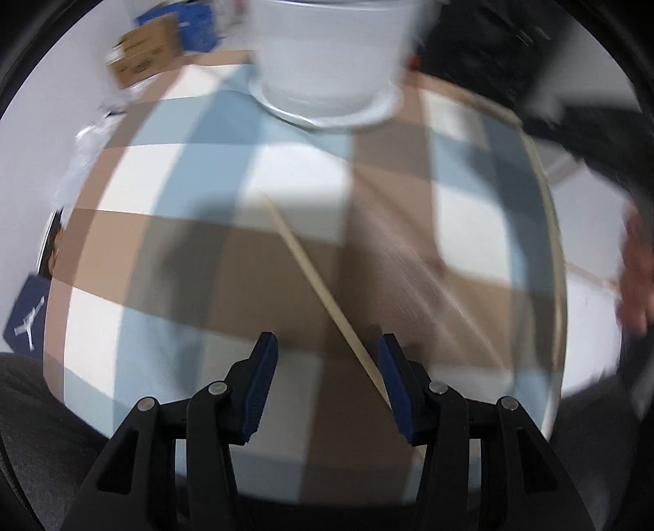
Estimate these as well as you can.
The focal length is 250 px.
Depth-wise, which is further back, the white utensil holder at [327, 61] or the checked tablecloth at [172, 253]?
the checked tablecloth

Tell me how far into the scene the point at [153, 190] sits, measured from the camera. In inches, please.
5.6 in

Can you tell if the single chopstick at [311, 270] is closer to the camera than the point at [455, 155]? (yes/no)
yes

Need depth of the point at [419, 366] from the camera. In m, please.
0.092 m

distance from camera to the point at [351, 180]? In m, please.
0.154 m

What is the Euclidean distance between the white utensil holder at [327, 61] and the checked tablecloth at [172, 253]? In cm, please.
14.8 cm

